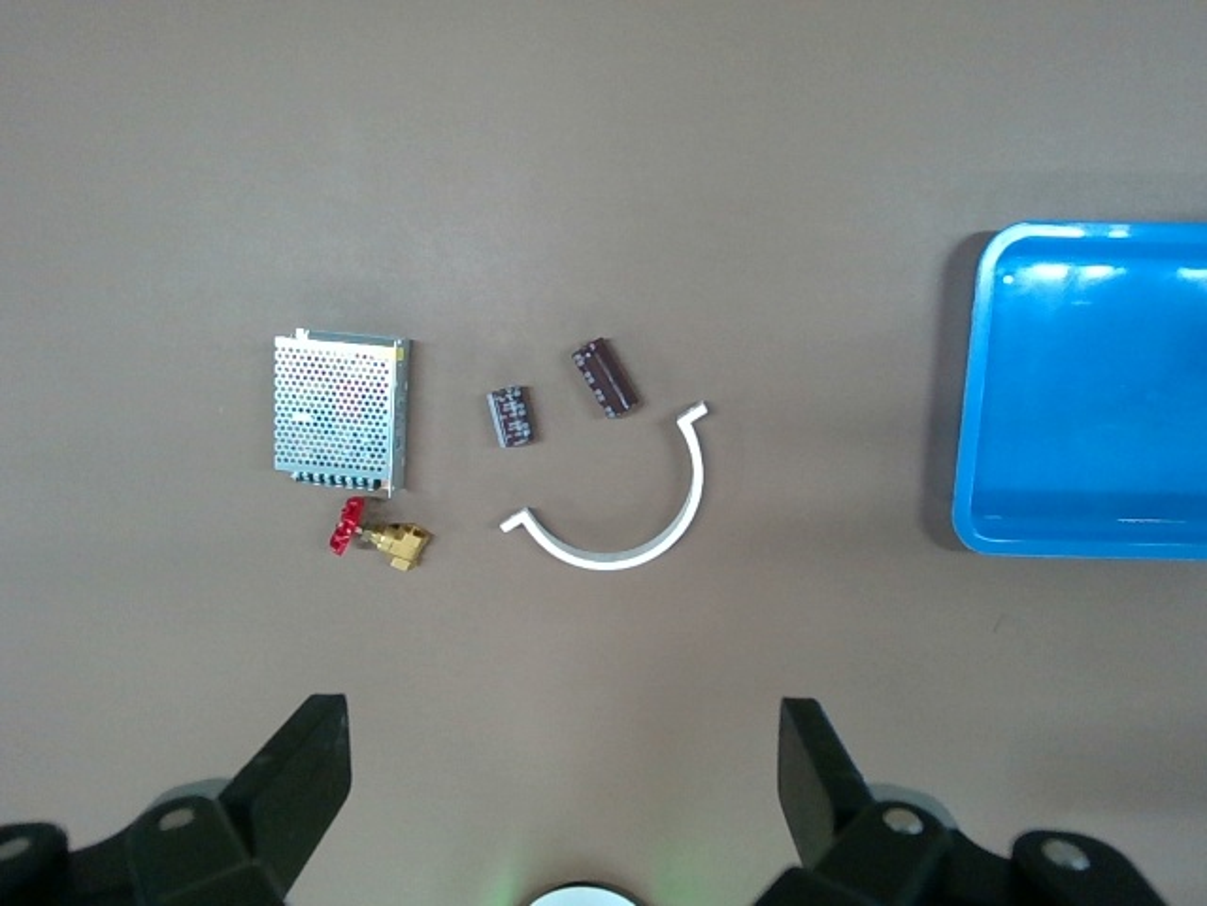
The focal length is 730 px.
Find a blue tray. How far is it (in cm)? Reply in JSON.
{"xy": [1083, 433], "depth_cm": 60.7}
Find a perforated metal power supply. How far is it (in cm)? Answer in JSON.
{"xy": [342, 385], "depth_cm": 58.7}
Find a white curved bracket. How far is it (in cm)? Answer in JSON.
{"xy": [572, 555], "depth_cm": 62.1}
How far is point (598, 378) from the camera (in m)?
0.59
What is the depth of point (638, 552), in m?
0.62
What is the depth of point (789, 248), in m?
0.59
